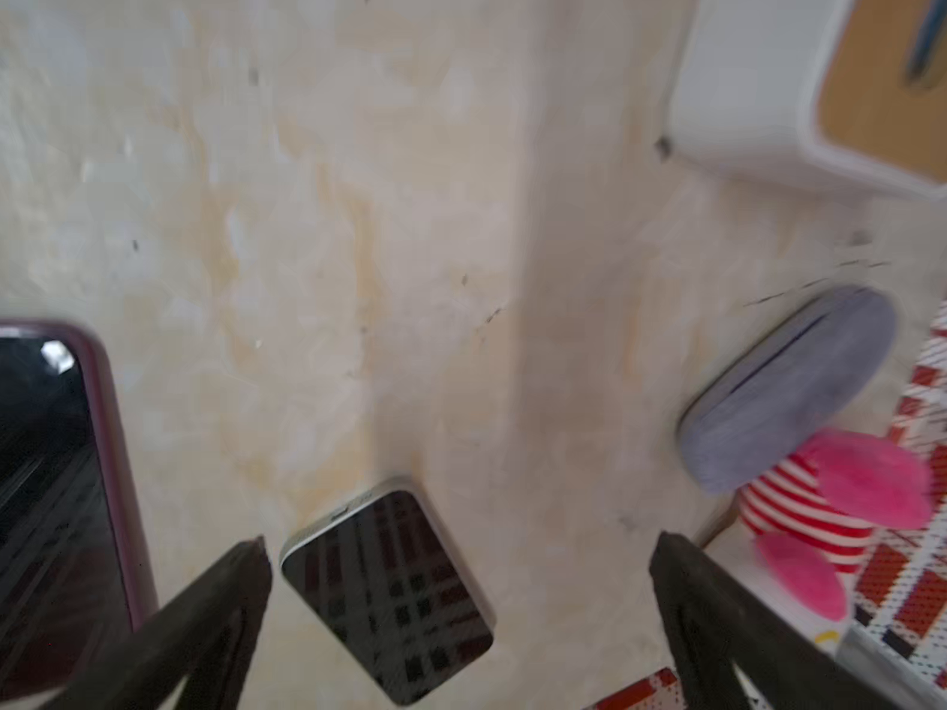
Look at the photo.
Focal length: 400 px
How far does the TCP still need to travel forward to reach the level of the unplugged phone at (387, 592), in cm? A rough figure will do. Around 8 cm forward.
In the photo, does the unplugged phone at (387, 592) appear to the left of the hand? yes
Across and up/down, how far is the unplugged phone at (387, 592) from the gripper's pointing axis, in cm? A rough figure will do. The gripper should go 4 cm left and 12 cm down.
